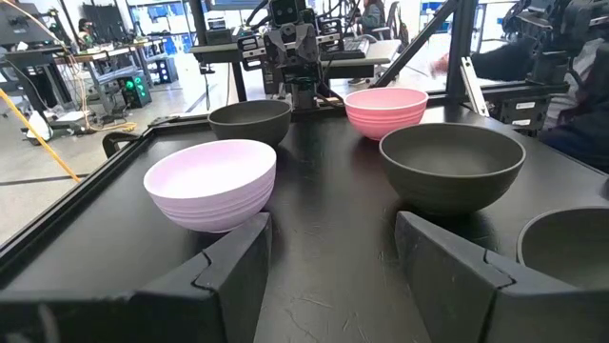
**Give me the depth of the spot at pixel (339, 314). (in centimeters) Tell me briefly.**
Close to 25.8 cm.

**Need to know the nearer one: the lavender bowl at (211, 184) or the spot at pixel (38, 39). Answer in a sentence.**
The lavender bowl at (211, 184) sits closer.

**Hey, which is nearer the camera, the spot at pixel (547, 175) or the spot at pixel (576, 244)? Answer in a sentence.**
The nearer one is the spot at pixel (576, 244).

